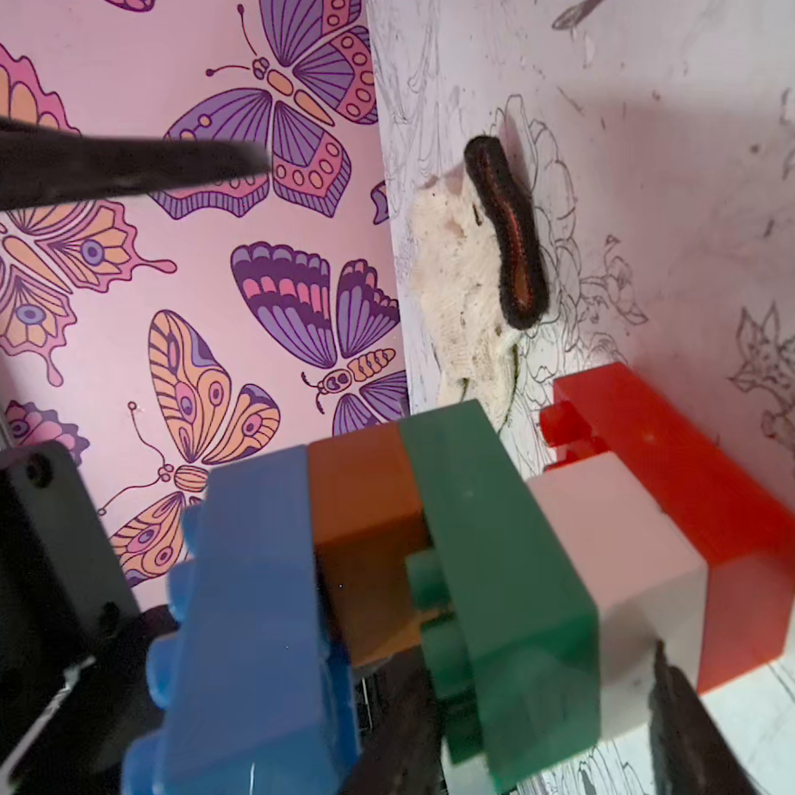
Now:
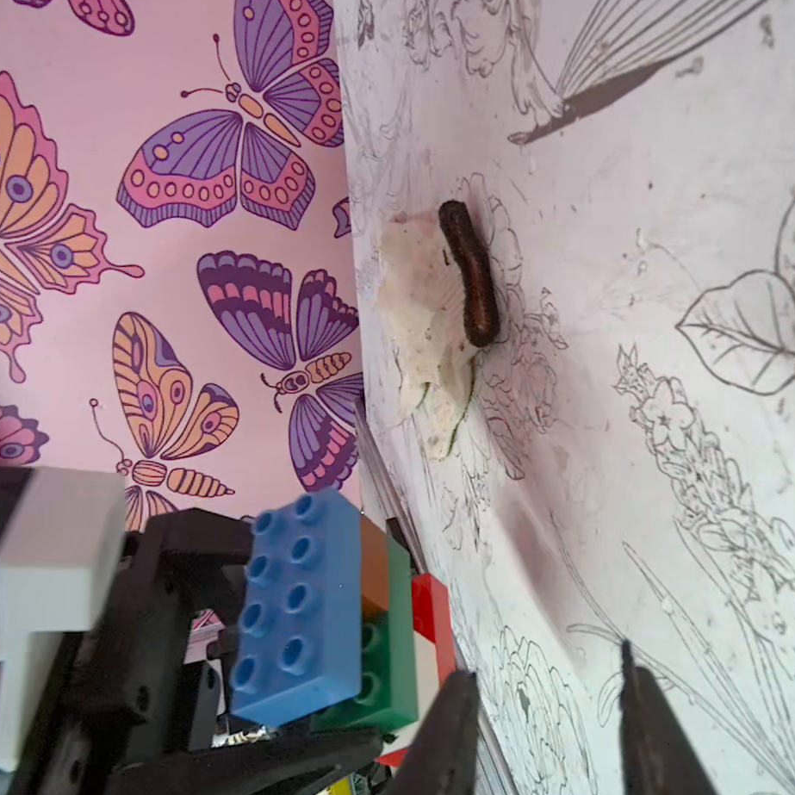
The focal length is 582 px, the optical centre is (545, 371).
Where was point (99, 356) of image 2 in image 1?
[135, 357]
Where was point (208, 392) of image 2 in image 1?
[248, 393]
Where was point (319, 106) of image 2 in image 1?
[352, 79]
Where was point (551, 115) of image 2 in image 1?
out of view
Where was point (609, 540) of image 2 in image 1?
hidden
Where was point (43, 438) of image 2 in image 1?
[84, 443]
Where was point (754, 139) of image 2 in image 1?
out of view
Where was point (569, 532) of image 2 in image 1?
hidden
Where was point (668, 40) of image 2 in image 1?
out of view
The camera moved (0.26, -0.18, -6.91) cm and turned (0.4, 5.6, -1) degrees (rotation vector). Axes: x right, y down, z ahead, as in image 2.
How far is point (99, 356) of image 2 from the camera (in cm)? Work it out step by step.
Match in image 1: (135, 357)
Lens distortion: small
With the camera's turn undone = (135, 357) rotated by (-0.4, -5.6, 1) degrees = (44, 352)
Parallax in x = 44 − 99 = -55 px
Pixels from centre = 44 − 545 = -501 px
Depth = (focal length × move right − pixels from centre × move ahead) ÷ parallax = (582 × 0.26 − (-501) × (-6.91)) ÷ (-55) = (151.32 − 3461.91) ÷ (-55) = -3310.59 ÷ (-55) = 60.2 cm
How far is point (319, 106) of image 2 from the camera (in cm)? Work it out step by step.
Match in image 1: (352, 79)
Lens distortion: small, but non-square pixels can throw off triangulation
Depth ≈ 59.8 cm
